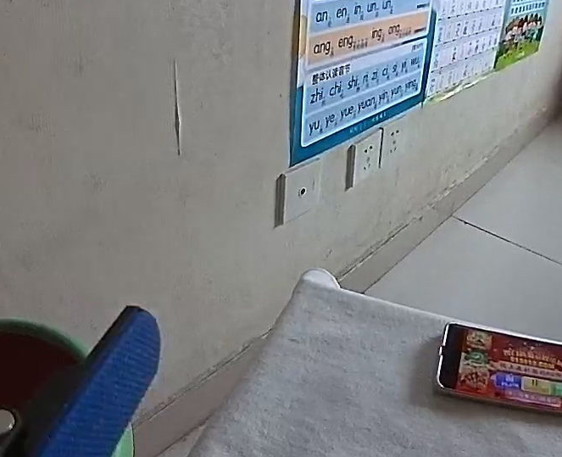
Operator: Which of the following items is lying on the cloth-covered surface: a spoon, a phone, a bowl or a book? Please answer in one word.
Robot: Phone
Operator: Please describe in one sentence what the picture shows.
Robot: The picture shows a phone with a lit screen resting on a grey cloth-covered surface beside a wall that has educational posters and socket plates, with a blue gripper-like part in the lower left corner.
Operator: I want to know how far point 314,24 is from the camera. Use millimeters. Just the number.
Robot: 682
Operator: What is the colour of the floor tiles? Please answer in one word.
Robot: Grey
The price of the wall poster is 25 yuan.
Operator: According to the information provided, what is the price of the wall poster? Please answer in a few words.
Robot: 25 yuan
